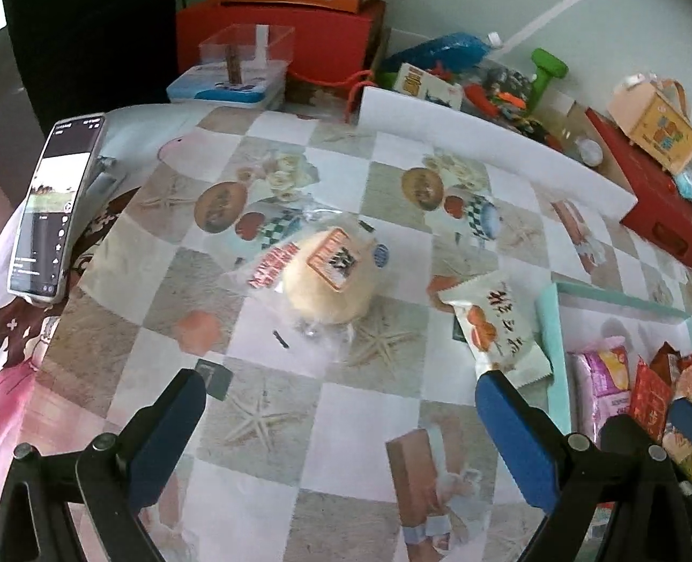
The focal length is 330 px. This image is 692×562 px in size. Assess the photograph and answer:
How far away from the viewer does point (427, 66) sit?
1.487ft

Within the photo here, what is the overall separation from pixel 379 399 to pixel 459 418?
5.4 centimetres

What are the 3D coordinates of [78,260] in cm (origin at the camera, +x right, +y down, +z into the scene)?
(-21.0, -1.6, 19.6)

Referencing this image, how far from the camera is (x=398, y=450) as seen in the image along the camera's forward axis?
173 mm

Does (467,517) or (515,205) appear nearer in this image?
(467,517)

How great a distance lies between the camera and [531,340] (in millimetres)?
209

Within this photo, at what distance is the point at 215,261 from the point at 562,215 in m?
0.34

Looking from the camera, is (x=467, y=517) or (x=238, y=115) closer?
(x=467, y=517)

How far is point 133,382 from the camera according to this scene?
164 mm

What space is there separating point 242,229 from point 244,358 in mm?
96

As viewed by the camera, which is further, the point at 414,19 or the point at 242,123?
the point at 414,19

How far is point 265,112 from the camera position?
30.8 cm

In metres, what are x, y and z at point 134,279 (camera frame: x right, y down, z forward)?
(-0.143, -0.001, 0.191)

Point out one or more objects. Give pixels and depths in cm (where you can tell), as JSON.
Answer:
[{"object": "white packet", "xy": [501, 335], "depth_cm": 20.2}, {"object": "phone", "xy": [56, 207]}, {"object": "wrapped bun", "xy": [327, 276], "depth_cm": 17.5}]

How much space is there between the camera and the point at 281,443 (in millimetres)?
166

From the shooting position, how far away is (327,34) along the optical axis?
1.150 ft

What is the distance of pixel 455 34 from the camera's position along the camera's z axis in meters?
0.42

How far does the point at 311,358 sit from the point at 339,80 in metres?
0.39
